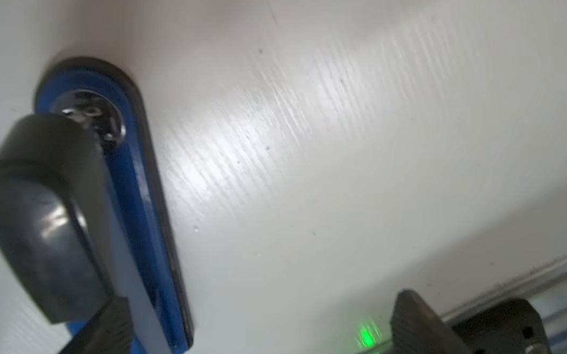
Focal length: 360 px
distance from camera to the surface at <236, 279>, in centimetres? ~20.3 centimetres
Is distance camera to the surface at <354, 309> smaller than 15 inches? yes
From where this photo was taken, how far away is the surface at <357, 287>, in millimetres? ~222 millimetres
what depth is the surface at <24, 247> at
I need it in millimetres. ~99 millimetres
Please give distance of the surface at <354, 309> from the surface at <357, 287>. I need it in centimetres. ~1.6 centimetres
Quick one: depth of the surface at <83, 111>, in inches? ~5.1 inches
